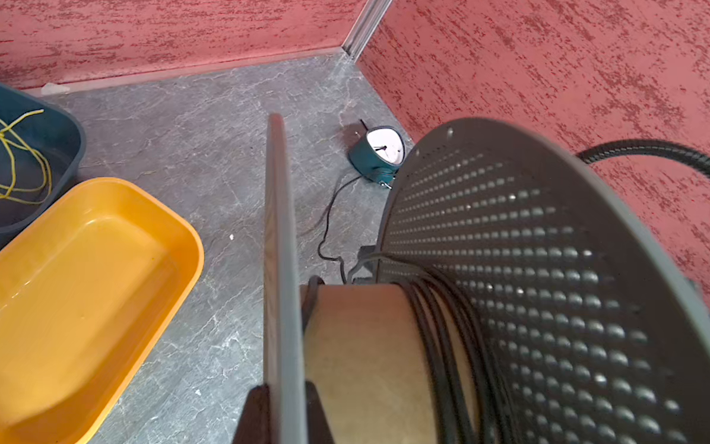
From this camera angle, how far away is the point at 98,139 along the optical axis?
485mm

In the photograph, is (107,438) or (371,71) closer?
(107,438)

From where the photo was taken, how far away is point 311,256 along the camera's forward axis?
580 millimetres

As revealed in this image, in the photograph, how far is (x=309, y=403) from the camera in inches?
3.48

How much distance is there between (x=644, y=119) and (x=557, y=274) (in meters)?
0.668

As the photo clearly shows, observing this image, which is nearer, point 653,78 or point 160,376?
point 160,376

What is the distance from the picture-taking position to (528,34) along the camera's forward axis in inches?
27.53

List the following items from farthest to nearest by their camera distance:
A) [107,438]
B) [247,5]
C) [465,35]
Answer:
[465,35]
[247,5]
[107,438]

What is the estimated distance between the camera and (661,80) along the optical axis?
622 mm

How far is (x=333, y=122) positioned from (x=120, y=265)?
44.5 centimetres

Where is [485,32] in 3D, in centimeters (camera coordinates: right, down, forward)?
(22.6, -31.8, 74.0)

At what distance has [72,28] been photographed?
0.452 m

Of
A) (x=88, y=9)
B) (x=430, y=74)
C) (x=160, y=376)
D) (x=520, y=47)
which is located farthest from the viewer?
(x=430, y=74)

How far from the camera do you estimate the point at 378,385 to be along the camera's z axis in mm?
114

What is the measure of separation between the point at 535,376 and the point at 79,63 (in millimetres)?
637

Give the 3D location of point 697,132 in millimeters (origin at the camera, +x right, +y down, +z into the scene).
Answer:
(443, -116, 618)

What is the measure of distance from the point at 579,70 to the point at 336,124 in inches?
15.16

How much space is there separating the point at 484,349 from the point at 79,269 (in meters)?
0.441

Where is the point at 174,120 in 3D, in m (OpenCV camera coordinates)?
(-0.276, -0.143, 0.561)

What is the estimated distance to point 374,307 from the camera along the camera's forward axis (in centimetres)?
13.2

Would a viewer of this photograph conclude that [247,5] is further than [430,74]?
No

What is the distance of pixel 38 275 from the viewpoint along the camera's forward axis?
38.0cm

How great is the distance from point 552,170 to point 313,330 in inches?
2.90
